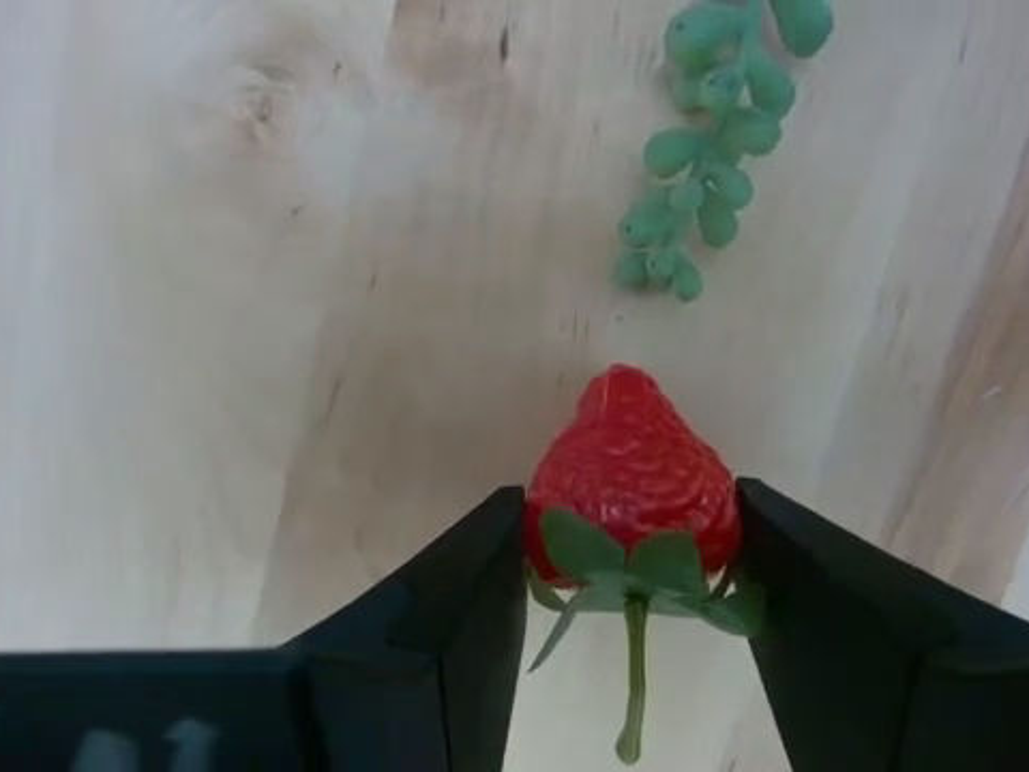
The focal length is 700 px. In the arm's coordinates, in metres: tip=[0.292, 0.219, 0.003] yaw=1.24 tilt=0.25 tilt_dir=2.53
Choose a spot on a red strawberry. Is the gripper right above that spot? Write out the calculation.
Red strawberry: at (631, 483)
Going straight down, the gripper lands at: (626, 513)
Offset right in the picture: about -0.002 m
Offset up in the picture: about 0.010 m
Picture right, in the arm's axes = (cos(yaw), sin(yaw)) = (cos(1.24), sin(1.24)) = (0.325, 0.946)
Picture up, in the arm's axes = (-sin(yaw), cos(yaw)) = (-0.946, 0.325)
Move = offset right * picture right + offset up * picture up = -0.002 * (0.325, 0.946) + 0.010 * (-0.946, 0.325) = (-0.010, 0.001) m
Target = tip + move = (0.292, 0.219) + (-0.010, 0.001) = (0.282, 0.220) m
Distance to move = sqrt((-0.010)^2 + 0.001^2) = 0.010 m
Lined up (within 0.02 m)? 0.010 < 0.02, so yes
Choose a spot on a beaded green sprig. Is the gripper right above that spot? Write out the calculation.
Beaded green sprig: at (717, 129)
Going straight down, the gripper lands at: (626, 513)
Offset right in the picture: about 0.013 m
Offset up in the picture: about 0.060 m
Picture right, in the arm's axes = (cos(yaw), sin(yaw)) = (cos(1.24), sin(1.24)) = (0.325, 0.946)
Picture up, in the arm's axes = (-sin(yaw), cos(yaw)) = (-0.946, 0.325)
Move = offset right * picture right + offset up * picture up = 0.013 * (0.325, 0.946) + 0.060 * (-0.946, 0.325) = (-0.053, 0.032) m
Target = tip + move = (0.292, 0.219) + (-0.053, 0.032) = (0.239, 0.251) m
Distance to move = sqrt((-0.053)^2 + 0.032^2) = 0.062 m
Lined up (within 0.02 m)? 0.062 >= 0.02, so no
